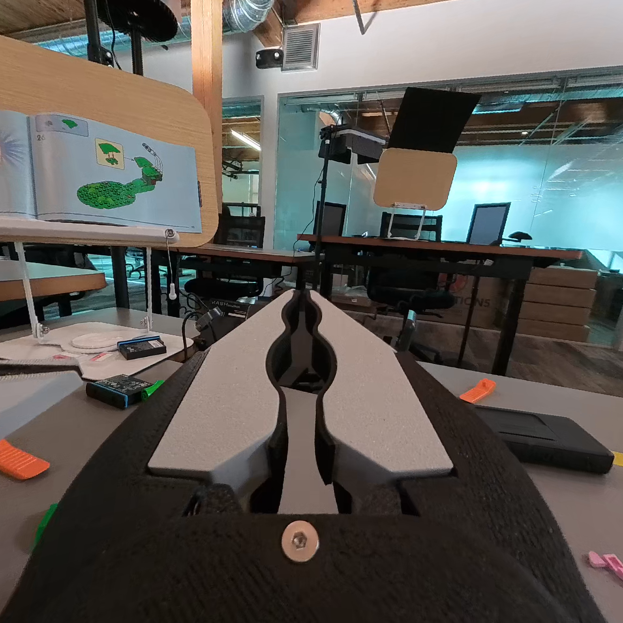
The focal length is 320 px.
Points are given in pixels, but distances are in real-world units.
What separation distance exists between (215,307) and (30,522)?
326 mm

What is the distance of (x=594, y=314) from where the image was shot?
3.283 meters

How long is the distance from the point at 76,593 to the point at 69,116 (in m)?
0.503

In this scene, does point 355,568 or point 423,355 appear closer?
point 355,568

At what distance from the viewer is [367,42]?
10.944 ft

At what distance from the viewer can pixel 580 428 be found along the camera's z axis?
0.296 meters

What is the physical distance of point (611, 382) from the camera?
2.335 m

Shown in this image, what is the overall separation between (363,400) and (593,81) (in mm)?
4314

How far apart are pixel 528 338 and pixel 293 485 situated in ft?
12.697

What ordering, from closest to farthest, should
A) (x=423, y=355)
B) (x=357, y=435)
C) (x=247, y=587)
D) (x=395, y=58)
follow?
(x=247, y=587), (x=357, y=435), (x=423, y=355), (x=395, y=58)

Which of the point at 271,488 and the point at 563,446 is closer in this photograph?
the point at 271,488

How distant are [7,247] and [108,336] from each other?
7.474ft

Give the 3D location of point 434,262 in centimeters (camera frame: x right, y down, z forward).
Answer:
(56.1, -21.9, 148.7)

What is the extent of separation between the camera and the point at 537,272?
3.289 metres

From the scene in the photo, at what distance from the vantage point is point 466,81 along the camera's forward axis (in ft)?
10.390

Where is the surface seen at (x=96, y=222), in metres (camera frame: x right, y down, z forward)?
(-0.269, -0.109, 0.393)

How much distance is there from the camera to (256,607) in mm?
42

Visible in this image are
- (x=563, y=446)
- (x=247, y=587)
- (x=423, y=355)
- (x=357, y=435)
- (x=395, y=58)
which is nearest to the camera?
(x=247, y=587)

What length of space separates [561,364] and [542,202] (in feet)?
5.294

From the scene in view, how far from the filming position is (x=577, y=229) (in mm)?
3172

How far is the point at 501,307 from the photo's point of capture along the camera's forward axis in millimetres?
3609

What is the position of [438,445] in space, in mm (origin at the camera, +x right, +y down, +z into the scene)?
(27, 29, 69)

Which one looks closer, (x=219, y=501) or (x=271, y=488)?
(x=219, y=501)
